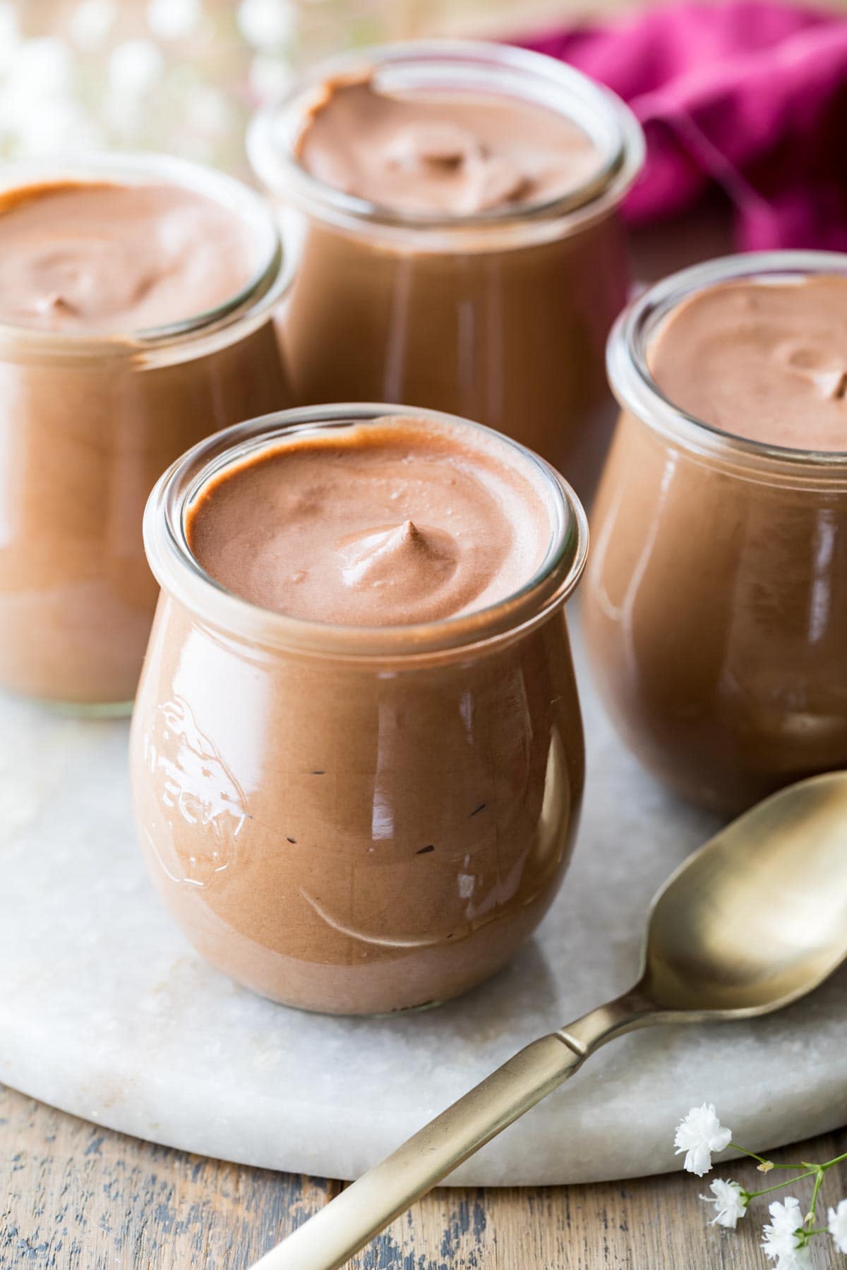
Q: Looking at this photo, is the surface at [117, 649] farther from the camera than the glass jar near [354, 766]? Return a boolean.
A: True
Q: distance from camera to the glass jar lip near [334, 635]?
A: Approximately 34.7 centimeters
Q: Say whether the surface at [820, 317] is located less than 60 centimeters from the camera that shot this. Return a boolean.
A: True
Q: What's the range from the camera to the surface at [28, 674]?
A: Approximately 44.6 centimeters
